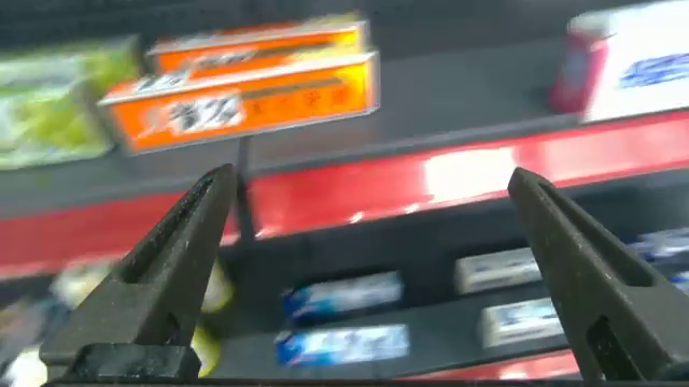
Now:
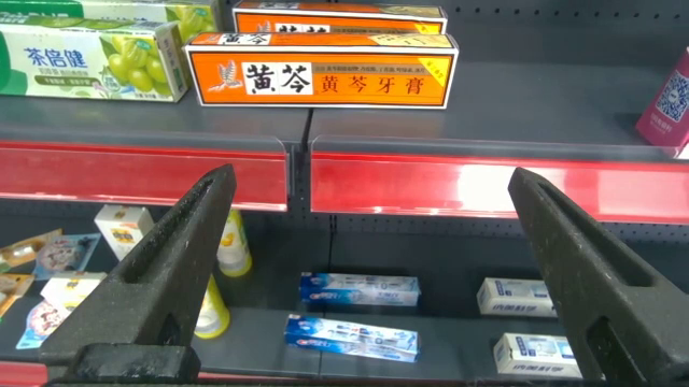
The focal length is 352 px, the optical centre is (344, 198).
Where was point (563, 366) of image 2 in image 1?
[544, 326]
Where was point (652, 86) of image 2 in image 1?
[561, 55]
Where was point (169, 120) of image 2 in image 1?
[101, 176]
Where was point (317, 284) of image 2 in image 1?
[298, 300]
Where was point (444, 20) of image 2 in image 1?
[356, 27]
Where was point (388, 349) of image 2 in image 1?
[378, 349]
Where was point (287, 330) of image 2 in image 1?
[279, 351]
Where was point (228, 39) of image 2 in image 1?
[145, 85]
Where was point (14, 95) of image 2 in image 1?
out of view
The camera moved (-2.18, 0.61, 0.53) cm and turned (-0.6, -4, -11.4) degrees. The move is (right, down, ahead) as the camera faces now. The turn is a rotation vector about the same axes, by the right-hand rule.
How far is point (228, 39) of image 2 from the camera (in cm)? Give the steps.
In image 1: (145, 85)
Lens distortion: small
With the camera's turn undone = (145, 85) rotated by (0.6, 4, 11.4) degrees = (201, 51)
Disparity in x = 201 - 228 = -27 px
Pixels from centre = 201 - 344 = -143 px
Depth = (focal length · move right - pixels from centre · move ahead) / disparity = (352 · (-2.18) - (-143) · 0.53) / (-27) = (-767.36 - (-75.79)) / (-27) = -691.57 / (-27) = 25.6 cm
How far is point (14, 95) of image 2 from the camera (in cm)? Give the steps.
In image 1: out of view, so can't triangulate
Depth by eye ≈ 27.1 cm
